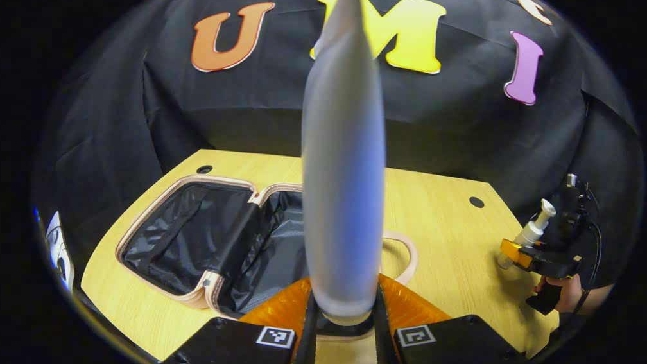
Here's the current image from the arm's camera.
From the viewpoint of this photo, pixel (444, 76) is 0.382m away.
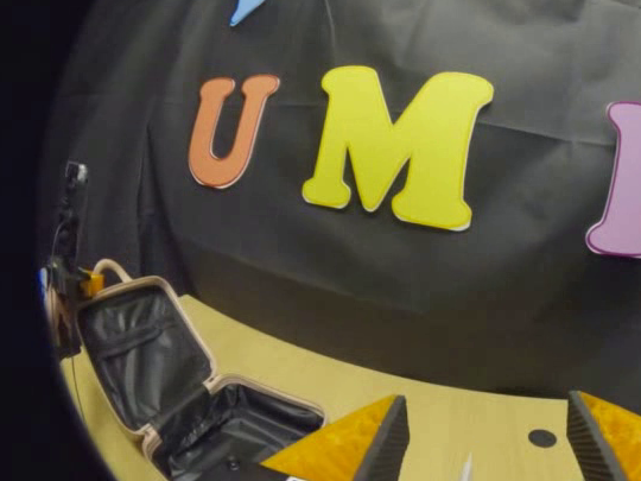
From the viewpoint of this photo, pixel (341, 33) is 0.754m away.
